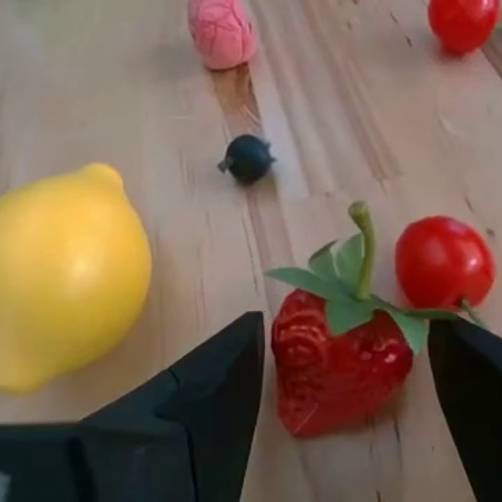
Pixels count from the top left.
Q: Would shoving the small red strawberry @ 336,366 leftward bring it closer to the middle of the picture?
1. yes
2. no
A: 1.
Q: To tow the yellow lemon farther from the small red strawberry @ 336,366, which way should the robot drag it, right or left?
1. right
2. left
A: 2.
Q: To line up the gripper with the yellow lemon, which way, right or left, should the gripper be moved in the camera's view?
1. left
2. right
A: 1.
